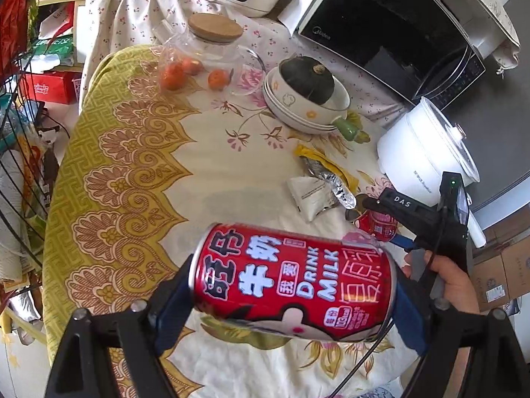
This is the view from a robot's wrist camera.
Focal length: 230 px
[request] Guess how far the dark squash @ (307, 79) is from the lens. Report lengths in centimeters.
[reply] Close to 34.0 cm.
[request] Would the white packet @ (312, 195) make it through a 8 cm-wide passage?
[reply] Yes.
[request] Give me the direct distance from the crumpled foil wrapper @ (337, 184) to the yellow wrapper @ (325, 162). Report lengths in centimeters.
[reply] Just about 4.4 cm.
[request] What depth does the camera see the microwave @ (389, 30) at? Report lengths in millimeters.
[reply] About 344 mm from the camera.
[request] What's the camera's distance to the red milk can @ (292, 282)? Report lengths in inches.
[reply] The camera is 3.5 in from the red milk can @ (292, 282).
